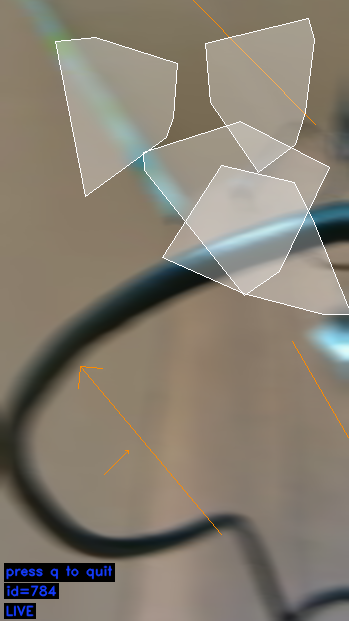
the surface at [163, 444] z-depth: 71.0 centimetres
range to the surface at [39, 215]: 69.7 centimetres
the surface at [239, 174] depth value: 103.9 centimetres
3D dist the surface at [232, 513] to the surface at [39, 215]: 36.4 centimetres
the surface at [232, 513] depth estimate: 56.7 centimetres
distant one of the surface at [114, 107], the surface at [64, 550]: the surface at [114, 107]
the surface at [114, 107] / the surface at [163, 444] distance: 54.3 centimetres
